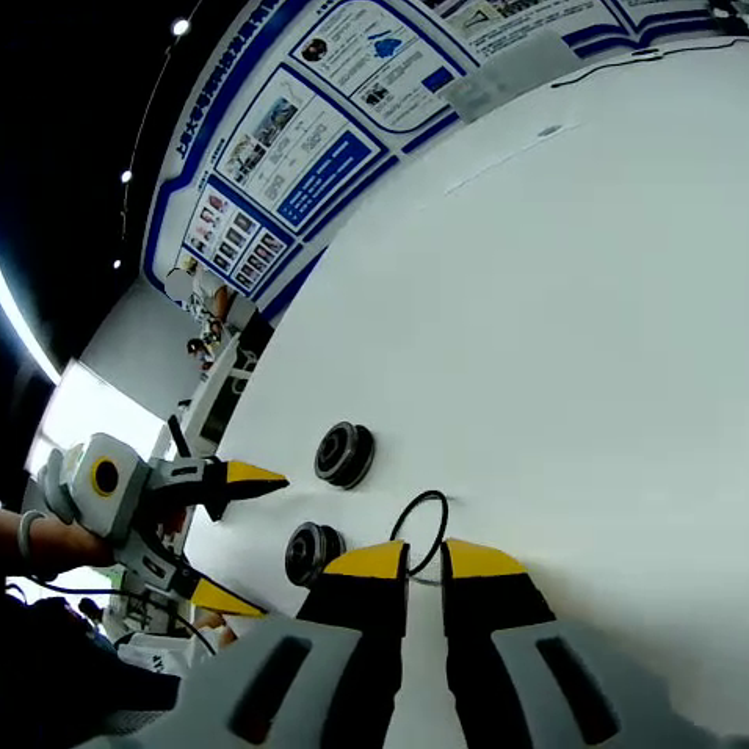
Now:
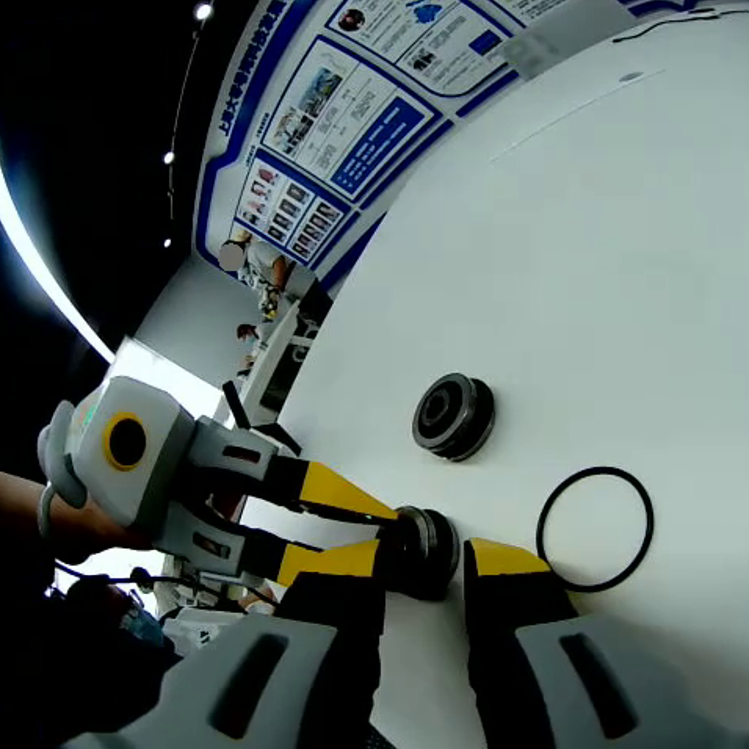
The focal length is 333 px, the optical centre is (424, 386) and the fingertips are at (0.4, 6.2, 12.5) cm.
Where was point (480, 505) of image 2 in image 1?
[360, 522]
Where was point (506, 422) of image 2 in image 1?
[386, 457]
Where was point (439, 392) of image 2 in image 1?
[332, 436]
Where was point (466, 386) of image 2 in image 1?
[350, 431]
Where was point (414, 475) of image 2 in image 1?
[317, 499]
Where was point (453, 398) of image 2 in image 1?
[341, 441]
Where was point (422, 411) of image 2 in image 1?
[320, 450]
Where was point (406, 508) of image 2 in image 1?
[308, 524]
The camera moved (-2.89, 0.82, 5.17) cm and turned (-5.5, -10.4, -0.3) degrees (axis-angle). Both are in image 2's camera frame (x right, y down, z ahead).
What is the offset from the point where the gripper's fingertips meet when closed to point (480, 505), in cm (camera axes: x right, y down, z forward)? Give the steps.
Same point in image 1: (360, 522)
Lens distortion: too large to triangulate
Depth by eye ≈ 13.8 cm
Right of the camera ≈ 2.4 cm
Down from the camera ≈ 5.2 cm
From the fingertips = (right, down, depth) − fingertips = (2.4, 5.2, 13.8) − (0.4, 6.2, 12.5) = (2.0, -1.0, 1.3) cm
Between the fingers? maybe
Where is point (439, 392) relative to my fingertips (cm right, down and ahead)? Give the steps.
Same point in image 1: (332, 436)
Lens distortion: too large to triangulate
Depth by eye ≈ 16.7 cm
Right of the camera = (x − centre x) × depth / focal length = (439 − 424) × 16.7 / 333 = 0.8 cm
Down from the camera = (y − centre y) × depth / focal length = (392 − 386) × 16.7 / 333 = 0.3 cm
From the fingertips = (right, down, depth) − fingertips = (0.8, 0.3, 16.7) − (0.4, 6.2, 12.5) = (0.4, -5.9, 4.2) cm
Between the fingers? no
